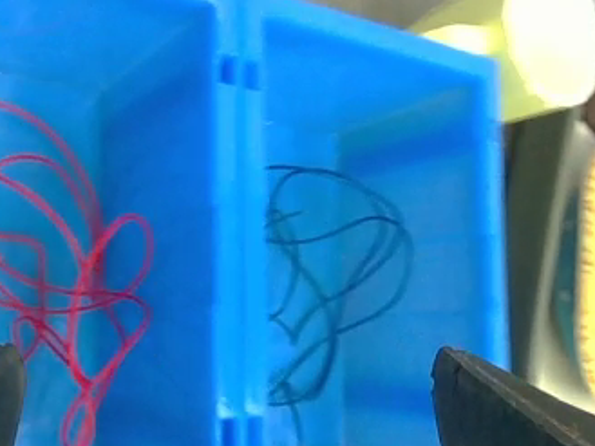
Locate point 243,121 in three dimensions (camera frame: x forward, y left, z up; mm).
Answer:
(269, 21, 38)

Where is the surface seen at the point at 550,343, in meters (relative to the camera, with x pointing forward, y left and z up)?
(0.482, -0.168, -0.081)

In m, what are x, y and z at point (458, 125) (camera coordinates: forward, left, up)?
(0.365, -0.079, 0.048)

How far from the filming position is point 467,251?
0.35 m

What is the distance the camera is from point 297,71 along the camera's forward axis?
0.34m

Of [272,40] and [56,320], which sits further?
[56,320]

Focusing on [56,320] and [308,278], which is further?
[308,278]

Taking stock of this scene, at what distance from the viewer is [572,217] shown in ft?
1.59

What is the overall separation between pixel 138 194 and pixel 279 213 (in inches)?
4.34

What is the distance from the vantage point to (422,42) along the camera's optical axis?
33.4cm

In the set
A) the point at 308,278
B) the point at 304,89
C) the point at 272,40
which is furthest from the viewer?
the point at 308,278

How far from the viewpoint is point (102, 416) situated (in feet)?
1.05

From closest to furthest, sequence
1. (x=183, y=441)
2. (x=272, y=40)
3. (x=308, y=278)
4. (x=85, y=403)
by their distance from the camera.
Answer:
(x=183, y=441), (x=272, y=40), (x=85, y=403), (x=308, y=278)

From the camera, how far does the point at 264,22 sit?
28.7cm

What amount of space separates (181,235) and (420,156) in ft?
0.52

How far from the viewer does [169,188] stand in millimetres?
287

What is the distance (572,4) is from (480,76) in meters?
0.10

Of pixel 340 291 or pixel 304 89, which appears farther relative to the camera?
pixel 340 291

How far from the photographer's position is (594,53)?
1.373 feet

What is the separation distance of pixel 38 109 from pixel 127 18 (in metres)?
0.08

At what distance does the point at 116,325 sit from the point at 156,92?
0.11m

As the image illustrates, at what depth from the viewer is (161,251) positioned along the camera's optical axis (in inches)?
11.40

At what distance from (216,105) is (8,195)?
0.393 ft
